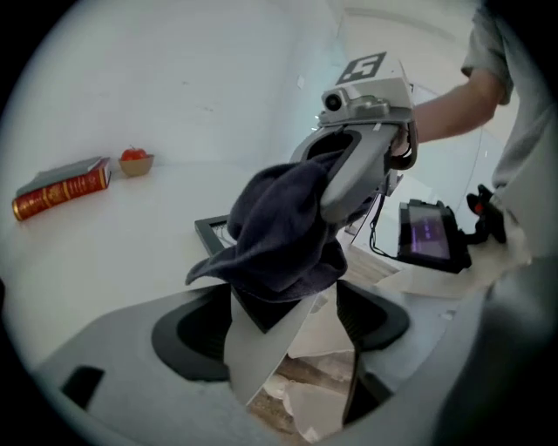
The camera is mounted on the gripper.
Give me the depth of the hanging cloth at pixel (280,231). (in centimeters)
Approximately 8.7 centimeters.
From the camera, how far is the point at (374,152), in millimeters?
Approximately 92 millimeters.
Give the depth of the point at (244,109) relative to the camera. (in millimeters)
Approximately 527 millimeters.
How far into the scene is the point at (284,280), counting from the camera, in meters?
Approximately 0.094 meters.
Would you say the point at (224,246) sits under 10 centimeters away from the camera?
No.
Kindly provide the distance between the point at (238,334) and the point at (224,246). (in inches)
Approximately 3.7 inches.
